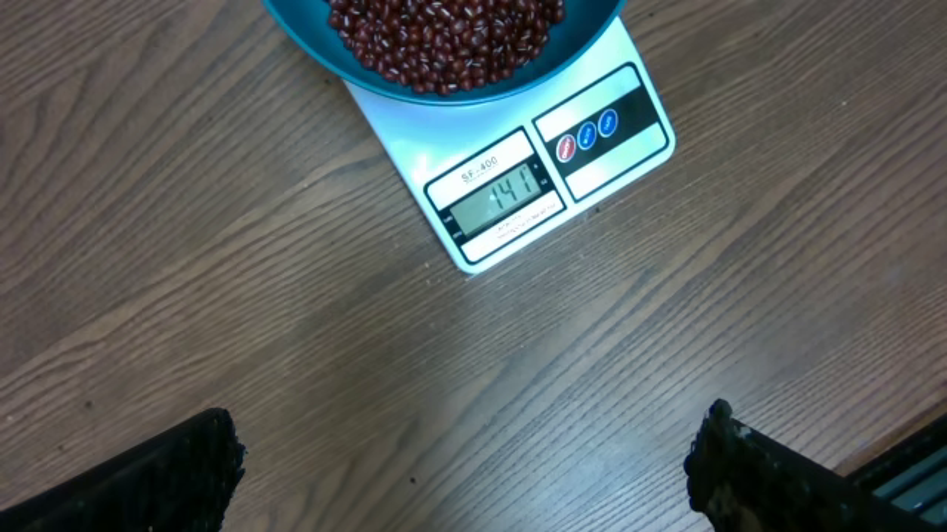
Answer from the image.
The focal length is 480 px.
Pointing the fingers straight at the white scale at pixel <443, 141> calls for a shift of eighteen millimetres to the left and sixteen millimetres up.
The forward offset of the display at pixel <497, 192> from the gripper's fingertips along the tool axis is two hundred four millimetres.
The off-center distance of the display at pixel <497, 192> from the gripper centerline is fourteen millimetres to the right.
The white scale at pixel <443, 141> appears at a camera distance of two hundred seventy-three millimetres.
